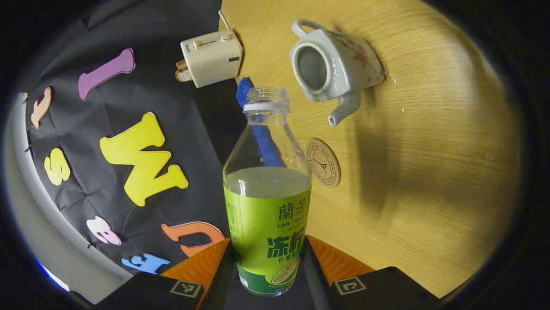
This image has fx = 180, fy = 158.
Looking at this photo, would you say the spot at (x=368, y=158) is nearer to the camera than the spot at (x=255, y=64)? yes
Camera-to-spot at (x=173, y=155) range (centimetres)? The distance from the camera to the spot at (x=173, y=155) is 50.8 cm.
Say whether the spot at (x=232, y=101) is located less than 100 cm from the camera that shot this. yes
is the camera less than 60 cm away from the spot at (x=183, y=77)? yes
